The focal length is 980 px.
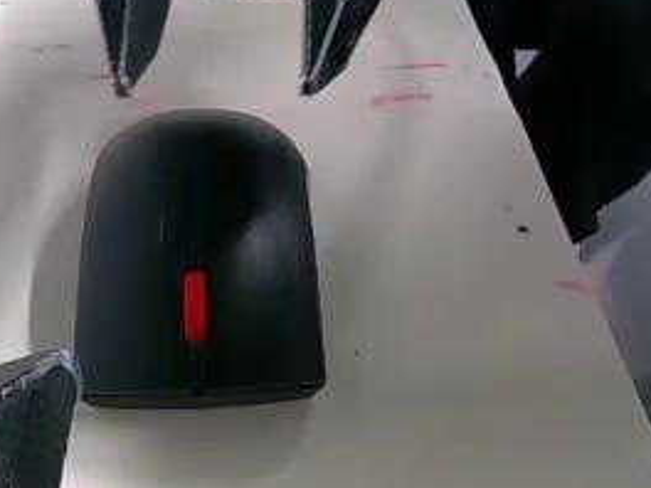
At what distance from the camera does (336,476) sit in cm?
21.4

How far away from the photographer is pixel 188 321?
0.716ft

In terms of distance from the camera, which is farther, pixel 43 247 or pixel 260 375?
pixel 43 247

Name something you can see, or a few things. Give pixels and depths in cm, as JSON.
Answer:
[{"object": "glossy mouse cover", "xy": [198, 220], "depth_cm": 23.8}]

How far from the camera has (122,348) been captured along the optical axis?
21.7 centimetres

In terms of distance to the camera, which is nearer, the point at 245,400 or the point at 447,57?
the point at 245,400

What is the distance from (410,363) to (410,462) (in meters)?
0.030

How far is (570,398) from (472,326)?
3.2 centimetres

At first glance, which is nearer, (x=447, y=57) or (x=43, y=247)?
(x=43, y=247)

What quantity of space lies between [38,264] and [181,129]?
0.055 metres

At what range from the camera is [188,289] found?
22.3 centimetres

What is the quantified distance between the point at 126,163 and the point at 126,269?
3.7 cm

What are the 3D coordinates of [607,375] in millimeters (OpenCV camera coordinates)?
(70, 33, 239)

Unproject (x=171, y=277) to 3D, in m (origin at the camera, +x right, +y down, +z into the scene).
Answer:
(-0.036, 0.008, 0.226)

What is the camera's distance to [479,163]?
0.994ft

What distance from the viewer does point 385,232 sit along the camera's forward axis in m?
0.278

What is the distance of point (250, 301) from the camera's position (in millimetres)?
227

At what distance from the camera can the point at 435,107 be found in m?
0.326
